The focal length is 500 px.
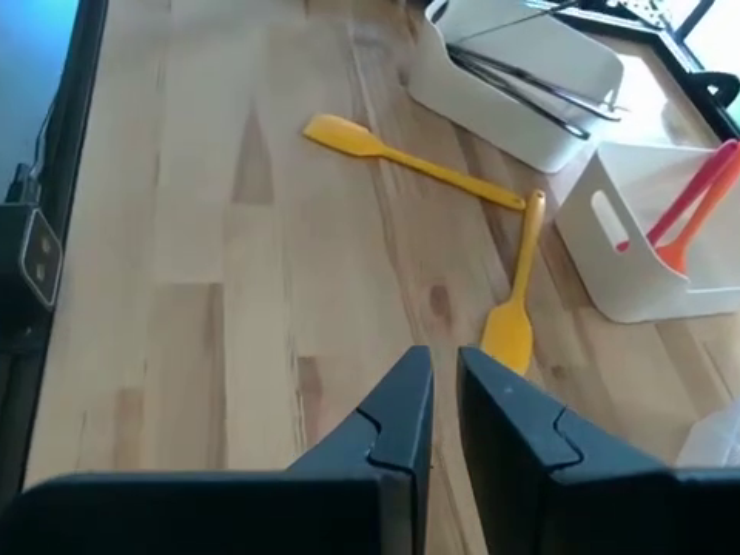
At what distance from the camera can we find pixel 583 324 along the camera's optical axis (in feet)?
1.309

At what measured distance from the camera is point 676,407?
1.230ft

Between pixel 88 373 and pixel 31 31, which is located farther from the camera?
pixel 31 31

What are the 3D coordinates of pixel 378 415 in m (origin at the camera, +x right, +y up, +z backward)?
(0.001, -0.020, -0.072)

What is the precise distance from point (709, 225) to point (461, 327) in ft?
1.045

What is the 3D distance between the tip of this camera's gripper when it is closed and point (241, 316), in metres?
0.244

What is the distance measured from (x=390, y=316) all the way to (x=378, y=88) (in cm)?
26.1

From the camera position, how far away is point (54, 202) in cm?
34.2

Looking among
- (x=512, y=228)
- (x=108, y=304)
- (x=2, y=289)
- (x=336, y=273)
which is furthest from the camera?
(x=512, y=228)

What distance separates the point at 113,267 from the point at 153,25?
267mm

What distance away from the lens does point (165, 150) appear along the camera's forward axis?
391mm

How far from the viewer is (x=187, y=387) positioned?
298 mm

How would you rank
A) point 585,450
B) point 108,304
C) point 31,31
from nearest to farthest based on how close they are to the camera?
point 585,450 → point 108,304 → point 31,31

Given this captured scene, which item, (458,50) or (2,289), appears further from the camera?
(458,50)

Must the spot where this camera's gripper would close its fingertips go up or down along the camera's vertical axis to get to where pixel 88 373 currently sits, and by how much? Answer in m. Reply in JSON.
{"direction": "down", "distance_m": 0.035}

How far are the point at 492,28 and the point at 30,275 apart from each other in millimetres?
486

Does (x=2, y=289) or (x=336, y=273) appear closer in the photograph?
(x=2, y=289)

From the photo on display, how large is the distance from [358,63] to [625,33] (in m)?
0.469

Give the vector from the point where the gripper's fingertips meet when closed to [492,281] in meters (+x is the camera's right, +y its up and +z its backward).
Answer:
(0.082, 0.015, -0.293)

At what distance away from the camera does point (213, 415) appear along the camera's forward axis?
0.960ft

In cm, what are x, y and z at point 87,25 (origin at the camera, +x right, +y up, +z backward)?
(-24.3, 21.7, -44.4)

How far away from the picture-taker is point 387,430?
6.7cm

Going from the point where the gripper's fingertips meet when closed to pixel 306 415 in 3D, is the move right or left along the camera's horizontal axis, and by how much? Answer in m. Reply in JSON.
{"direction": "left", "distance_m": 0.056}

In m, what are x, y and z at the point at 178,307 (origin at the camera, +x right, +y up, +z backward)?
(-0.120, -0.019, -0.324)

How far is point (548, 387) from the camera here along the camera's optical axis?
14.08 inches

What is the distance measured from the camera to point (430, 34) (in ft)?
1.454

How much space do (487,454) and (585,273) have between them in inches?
14.91
